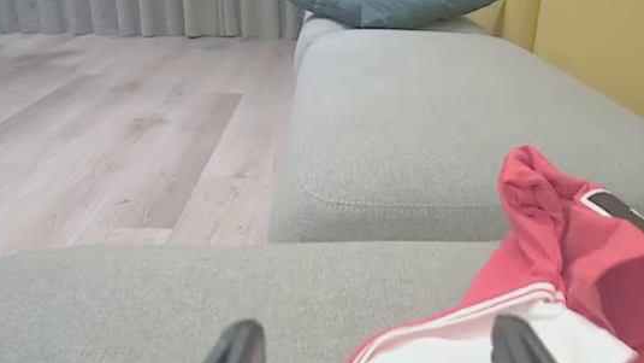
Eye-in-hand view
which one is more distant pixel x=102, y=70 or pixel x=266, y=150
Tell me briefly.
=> Pixel x=102, y=70 is the more distant one.
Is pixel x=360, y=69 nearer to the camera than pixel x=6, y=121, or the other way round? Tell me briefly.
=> Pixel x=360, y=69 is closer.
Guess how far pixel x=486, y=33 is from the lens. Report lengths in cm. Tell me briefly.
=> I'd say 180 cm.
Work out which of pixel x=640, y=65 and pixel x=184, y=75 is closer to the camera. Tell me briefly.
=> Pixel x=640, y=65 sits closer.
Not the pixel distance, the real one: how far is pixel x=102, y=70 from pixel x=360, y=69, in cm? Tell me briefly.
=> Looks like 203 cm.
